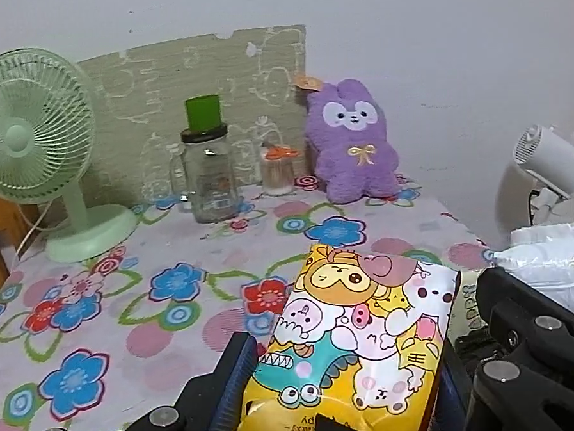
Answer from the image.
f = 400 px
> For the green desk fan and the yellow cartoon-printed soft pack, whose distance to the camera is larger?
the green desk fan
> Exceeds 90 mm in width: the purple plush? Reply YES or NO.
YES
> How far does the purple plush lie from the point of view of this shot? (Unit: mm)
611 mm
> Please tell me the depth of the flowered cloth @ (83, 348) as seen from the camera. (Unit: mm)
347 mm
